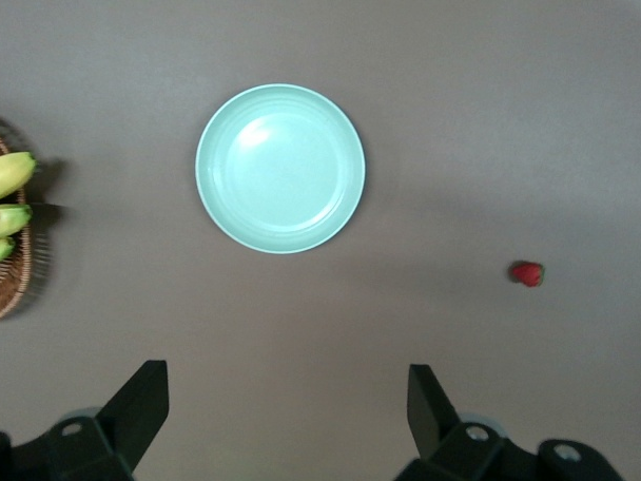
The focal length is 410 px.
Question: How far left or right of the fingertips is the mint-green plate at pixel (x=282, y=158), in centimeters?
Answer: left 3.0

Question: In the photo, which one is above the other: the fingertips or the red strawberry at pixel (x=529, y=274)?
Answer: the red strawberry at pixel (x=529, y=274)

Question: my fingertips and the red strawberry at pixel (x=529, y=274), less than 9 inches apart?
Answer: no

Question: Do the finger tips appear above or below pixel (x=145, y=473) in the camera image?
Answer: above

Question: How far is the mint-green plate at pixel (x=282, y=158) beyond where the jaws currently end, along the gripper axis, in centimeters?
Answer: 34.7

